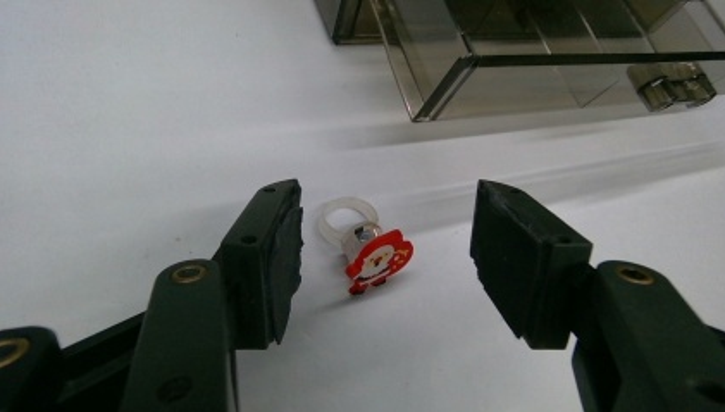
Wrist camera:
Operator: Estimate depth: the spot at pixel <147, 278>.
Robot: roughly 0.112 meters
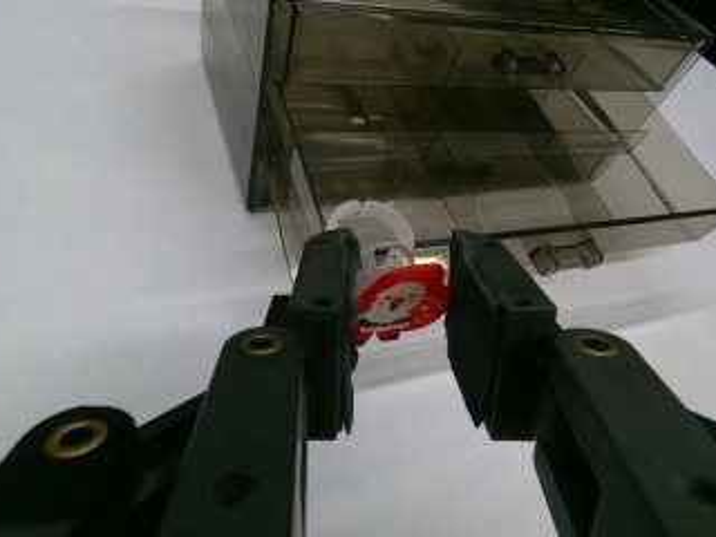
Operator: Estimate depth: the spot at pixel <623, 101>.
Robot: roughly 0.279 meters
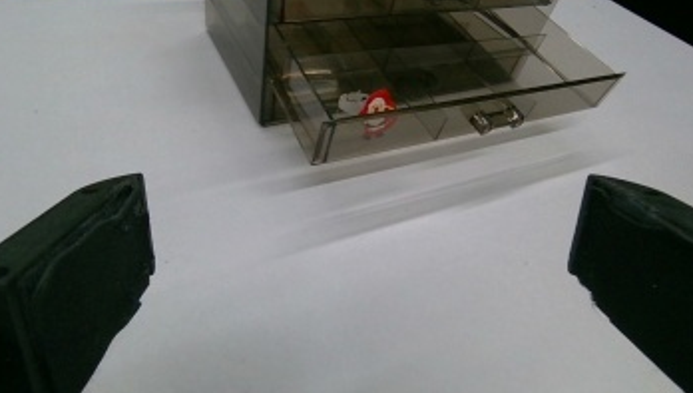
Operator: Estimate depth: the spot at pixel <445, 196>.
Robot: roughly 0.269 meters
